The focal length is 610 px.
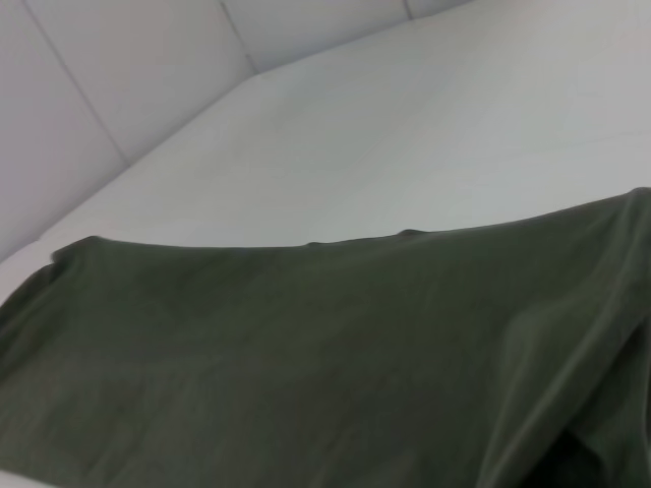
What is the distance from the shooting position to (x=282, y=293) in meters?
0.420

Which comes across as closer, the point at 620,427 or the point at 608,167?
the point at 620,427

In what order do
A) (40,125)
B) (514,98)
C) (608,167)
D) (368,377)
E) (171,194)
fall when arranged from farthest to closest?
(40,125) → (171,194) → (514,98) → (608,167) → (368,377)

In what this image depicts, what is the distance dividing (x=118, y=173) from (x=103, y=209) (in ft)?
0.610

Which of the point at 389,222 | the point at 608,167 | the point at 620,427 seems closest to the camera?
the point at 620,427

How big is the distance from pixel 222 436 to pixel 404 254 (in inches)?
6.14

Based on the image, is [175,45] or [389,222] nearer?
[389,222]

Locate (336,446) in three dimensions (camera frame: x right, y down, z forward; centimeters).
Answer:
(0.2, 9.3, 28.8)

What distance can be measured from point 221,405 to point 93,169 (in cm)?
77.5

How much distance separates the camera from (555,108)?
20.01 inches

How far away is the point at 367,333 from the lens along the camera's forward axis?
1.123 feet

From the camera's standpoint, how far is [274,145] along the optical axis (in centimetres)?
78.5

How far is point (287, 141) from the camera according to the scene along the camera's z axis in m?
0.773

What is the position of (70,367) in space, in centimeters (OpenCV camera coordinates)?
(-19.2, 8.9, 45.7)

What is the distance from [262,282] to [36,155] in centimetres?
65.5

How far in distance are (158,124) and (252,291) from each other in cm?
76.6

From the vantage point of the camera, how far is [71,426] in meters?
0.395

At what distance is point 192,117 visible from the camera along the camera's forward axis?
3.865ft

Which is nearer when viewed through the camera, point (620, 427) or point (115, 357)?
point (620, 427)

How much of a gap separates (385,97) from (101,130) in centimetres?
52.5

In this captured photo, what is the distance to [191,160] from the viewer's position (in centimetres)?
90.9

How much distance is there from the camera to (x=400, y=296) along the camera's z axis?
358mm

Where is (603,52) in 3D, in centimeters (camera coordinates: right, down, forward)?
(24.9, -17.8, 56.9)
